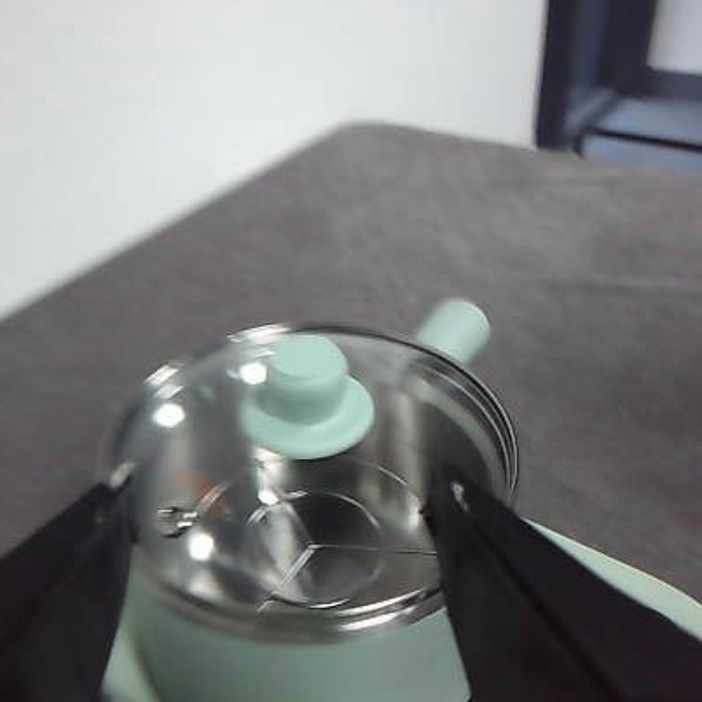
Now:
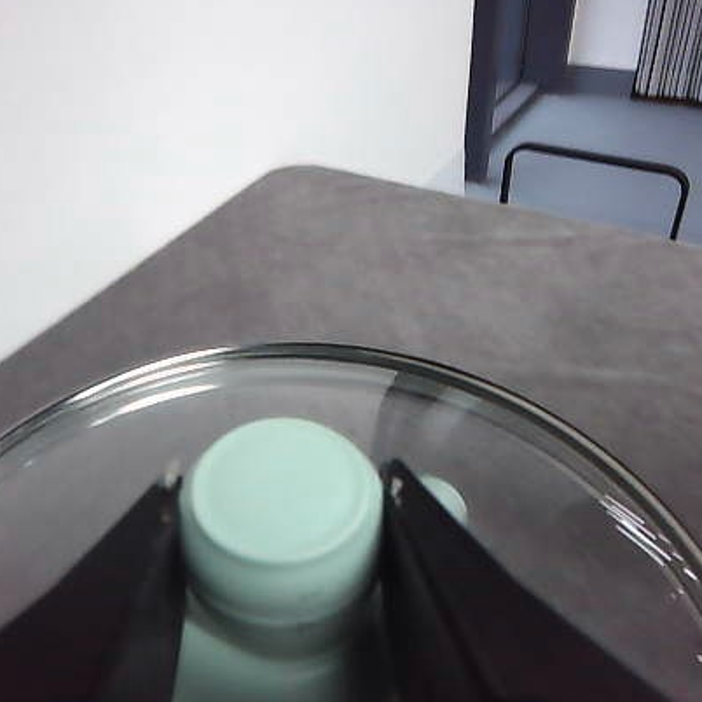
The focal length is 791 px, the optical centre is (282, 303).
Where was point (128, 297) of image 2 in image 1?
[203, 222]
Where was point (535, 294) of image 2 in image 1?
[580, 222]
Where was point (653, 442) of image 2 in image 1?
[681, 336]
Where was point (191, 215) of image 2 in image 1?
[262, 159]
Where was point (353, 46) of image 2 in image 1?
[419, 16]
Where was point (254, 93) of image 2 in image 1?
[323, 50]
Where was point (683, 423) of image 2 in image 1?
out of view
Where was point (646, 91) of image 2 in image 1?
out of view
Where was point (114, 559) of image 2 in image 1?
on the gripper
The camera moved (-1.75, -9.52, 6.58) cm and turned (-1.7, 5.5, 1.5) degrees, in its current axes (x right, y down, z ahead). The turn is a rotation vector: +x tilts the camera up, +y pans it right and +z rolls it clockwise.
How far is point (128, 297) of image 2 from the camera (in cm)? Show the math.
In image 1: (203, 222)
Lens distortion: small
Without the rotation = (203, 222) rotated by (1.7, -5.5, -1.5) degrees = (122, 200)
Disparity in y = 200 - 297 = -97 px
Pixels from centre = 200 - 303 = -103 px
Depth = (focal length * move down - pixels from centre * move ahead) / disparity = (791 * (-9.52) - (-103) * 6.58) / (-97) = (-7530.32 - (-677.74)) / (-97) = -6852.58 / (-97) = 70.6 cm
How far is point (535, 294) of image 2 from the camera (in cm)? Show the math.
In image 1: (580, 222)
Lens distortion: small
Without the rotation = (580, 222) rotated by (1.7, -5.5, -1.5) degrees = (495, 194)
Disparity in y = 194 - 294 = -100 px
Pixels from centre = 194 - 303 = -109 px
Depth = (focal length * move down - pixels from centre * move ahead) / disparity = (791 * (-9.52) - (-109) * 6.58) / (-100) = (-7530.32 - (-717.22)) / (-100) = -6813.1 / (-100) = 68.1 cm
